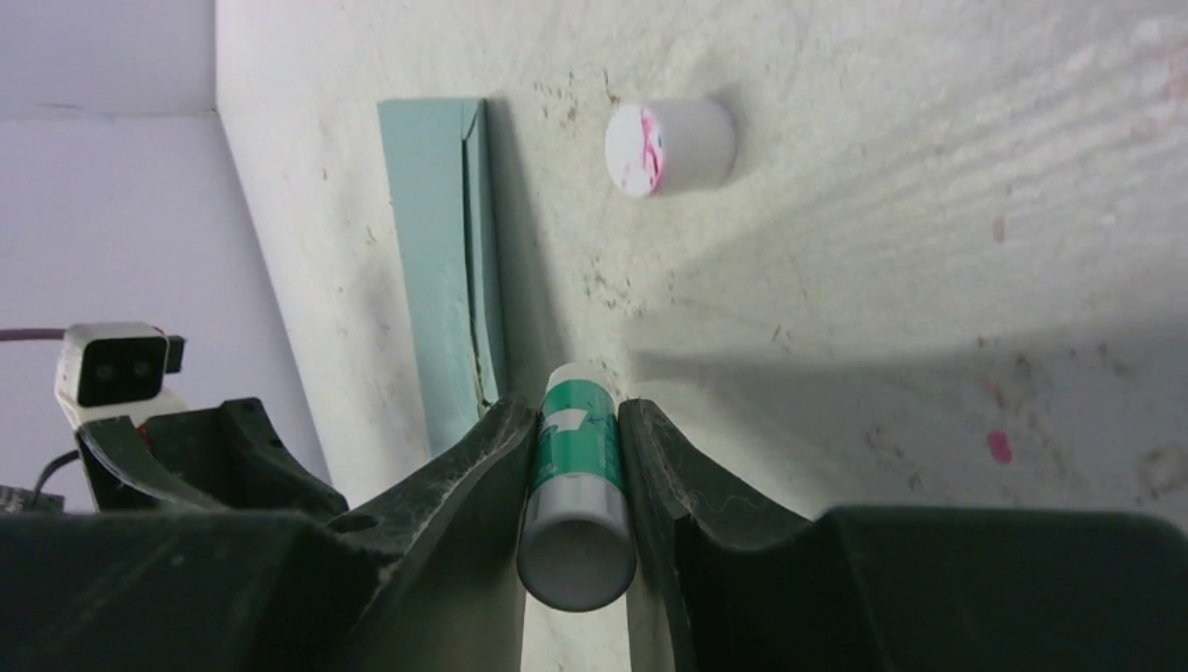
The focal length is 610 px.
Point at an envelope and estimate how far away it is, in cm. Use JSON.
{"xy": [441, 266], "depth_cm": 28.7}
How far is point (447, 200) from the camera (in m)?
0.26
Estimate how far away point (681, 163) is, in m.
0.12
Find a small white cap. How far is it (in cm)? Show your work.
Position in the image: (668, 146)
Edge pixels: (606, 154), (735, 139)
Size in pixels = sqrt((735 - 606)**2 + (154 - 139)**2) = 130 px
Actual size ~ 2.8 cm
Distance from the camera = focal length * actual size / size in pixels = 610 * 2.8 / 130 = 13.1 cm
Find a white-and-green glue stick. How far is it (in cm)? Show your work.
Position in the image: (576, 483)
Edge pixels: (528, 487), (625, 487)
Size in pixels = 625 - 528 = 97 px
Actual size ~ 1.7 cm
Distance from the camera = focal length * actual size / size in pixels = 610 * 1.7 / 97 = 10.7 cm
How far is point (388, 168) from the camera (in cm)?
31.7
